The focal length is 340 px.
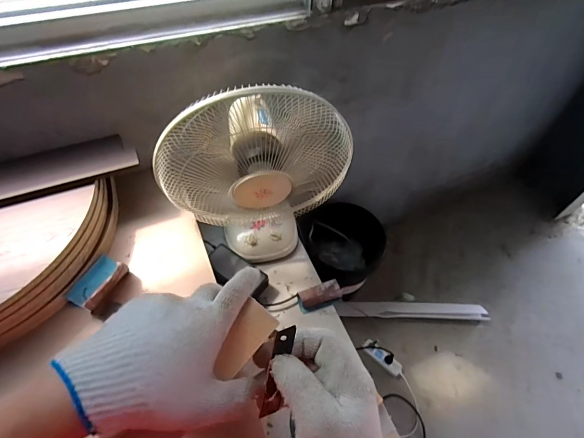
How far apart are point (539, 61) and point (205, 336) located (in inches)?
64.26

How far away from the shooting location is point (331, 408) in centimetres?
25.2

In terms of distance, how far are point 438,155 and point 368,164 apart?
415mm

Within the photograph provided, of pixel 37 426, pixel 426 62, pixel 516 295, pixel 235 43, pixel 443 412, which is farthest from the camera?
pixel 516 295

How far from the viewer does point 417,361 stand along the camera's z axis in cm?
145.2

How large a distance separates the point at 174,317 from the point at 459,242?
1.799m

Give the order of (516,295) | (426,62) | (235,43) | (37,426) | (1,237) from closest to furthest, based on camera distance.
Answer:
(37,426)
(1,237)
(235,43)
(426,62)
(516,295)

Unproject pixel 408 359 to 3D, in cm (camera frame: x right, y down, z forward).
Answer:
(49.2, 59.1, 145.0)

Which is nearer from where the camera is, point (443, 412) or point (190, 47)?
point (190, 47)

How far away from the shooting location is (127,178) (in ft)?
3.012

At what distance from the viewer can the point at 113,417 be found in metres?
0.220

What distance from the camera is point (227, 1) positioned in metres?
0.785

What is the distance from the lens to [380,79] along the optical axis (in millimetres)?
1082

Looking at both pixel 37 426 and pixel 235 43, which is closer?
pixel 37 426

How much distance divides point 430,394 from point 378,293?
0.449 meters

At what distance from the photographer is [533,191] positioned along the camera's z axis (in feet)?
6.207

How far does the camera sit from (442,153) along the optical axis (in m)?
1.555

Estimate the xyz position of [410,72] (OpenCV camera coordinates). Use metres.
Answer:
(0.392, -0.485, 1.135)

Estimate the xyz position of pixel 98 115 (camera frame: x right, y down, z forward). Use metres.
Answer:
(-0.445, -0.239, 0.791)

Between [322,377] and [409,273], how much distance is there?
150.5 centimetres

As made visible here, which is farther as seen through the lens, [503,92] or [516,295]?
[516,295]

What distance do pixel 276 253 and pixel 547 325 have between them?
1355 millimetres

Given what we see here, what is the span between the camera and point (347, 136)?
0.727 m
